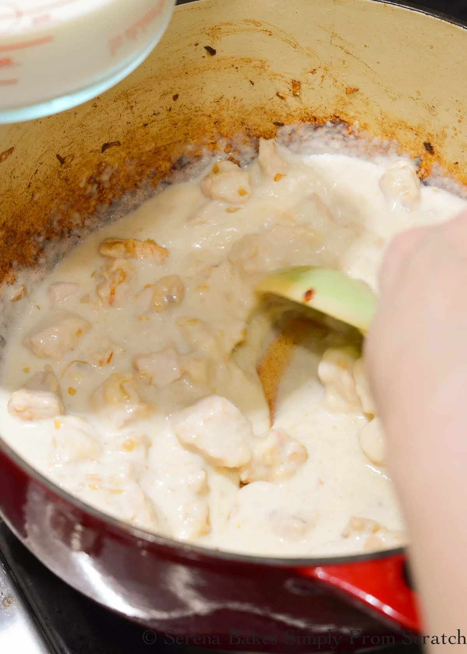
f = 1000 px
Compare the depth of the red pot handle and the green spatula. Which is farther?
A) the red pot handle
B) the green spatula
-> B
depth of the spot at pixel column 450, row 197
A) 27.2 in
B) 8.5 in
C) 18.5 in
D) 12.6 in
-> A
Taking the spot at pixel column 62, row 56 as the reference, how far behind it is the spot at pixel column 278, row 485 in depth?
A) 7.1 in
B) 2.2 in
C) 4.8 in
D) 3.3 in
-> C
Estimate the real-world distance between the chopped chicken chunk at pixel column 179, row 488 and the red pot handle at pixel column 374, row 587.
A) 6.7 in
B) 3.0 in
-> A
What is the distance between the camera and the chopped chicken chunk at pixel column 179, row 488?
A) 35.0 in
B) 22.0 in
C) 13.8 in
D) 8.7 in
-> B
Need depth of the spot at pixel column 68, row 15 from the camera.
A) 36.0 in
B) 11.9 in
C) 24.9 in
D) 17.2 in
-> D
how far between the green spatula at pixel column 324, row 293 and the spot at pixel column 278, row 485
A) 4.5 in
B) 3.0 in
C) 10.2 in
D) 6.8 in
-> A
